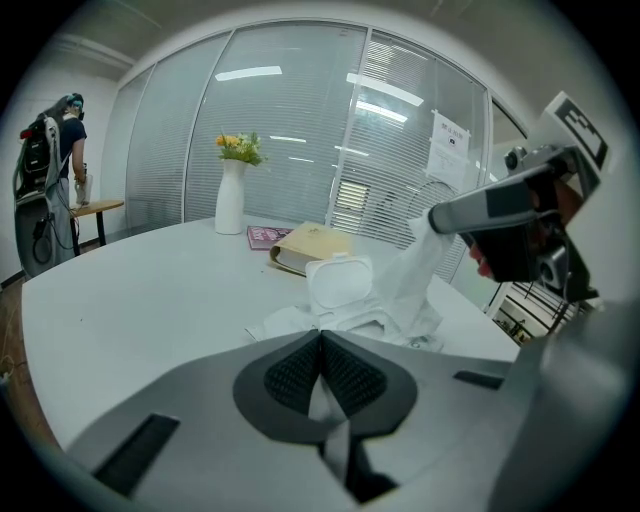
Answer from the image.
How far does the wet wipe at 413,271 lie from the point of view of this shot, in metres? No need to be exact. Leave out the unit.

0.12

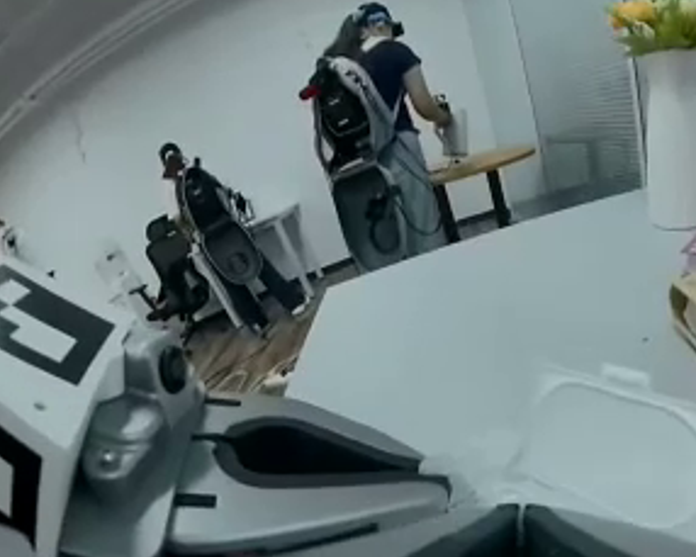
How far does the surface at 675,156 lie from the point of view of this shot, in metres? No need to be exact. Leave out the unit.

0.33

